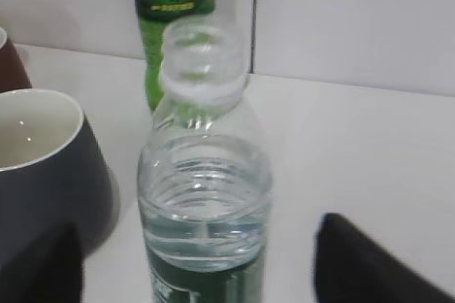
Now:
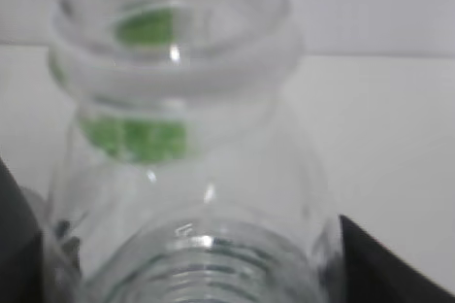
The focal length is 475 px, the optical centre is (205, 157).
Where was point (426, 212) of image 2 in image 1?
[382, 196]
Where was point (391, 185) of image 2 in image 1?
[361, 176]
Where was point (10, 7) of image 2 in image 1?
[93, 24]
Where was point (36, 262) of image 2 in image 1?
on the gripper
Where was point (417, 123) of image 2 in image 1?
[393, 135]
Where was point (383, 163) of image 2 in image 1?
[359, 161]
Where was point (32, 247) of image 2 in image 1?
on the gripper
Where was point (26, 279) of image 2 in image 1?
on the gripper
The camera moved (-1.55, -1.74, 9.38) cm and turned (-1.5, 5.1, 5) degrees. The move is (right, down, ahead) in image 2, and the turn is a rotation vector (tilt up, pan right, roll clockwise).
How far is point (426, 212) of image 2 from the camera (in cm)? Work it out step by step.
Same point in image 1: (382, 196)
Lens distortion: small
Corrected for the turn = (382, 196) rotated by (1.5, -5.1, -5) degrees = (337, 169)
Shift in x = 337 - 426 = -89 px
Pixels from centre = 337 - 205 = 132 px
Depth = (focal length × move right - pixels from centre × move ahead) / shift = (475 × (-1.55) - 132 × 9.38) / (-89) = (-736.25 - 1238.16) / (-89) = -1974.41 / (-89) = 22.2 cm
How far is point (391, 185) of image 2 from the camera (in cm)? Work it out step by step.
Same point in image 1: (361, 176)
Lens distortion: small
Corrected for the turn = (361, 176) rotated by (1.5, -5.1, -5) degrees = (316, 152)
Shift in x = 316 - 391 = -75 px
Pixels from centre = 316 - 205 = 111 px
Depth = (focal length × move right - pixels from centre × move ahead) / shift = (475 × (-1.55) - 111 × 9.38) / (-75) = (-736.25 - 1041.18) / (-75) = -1777.43 / (-75) = 23.7 cm
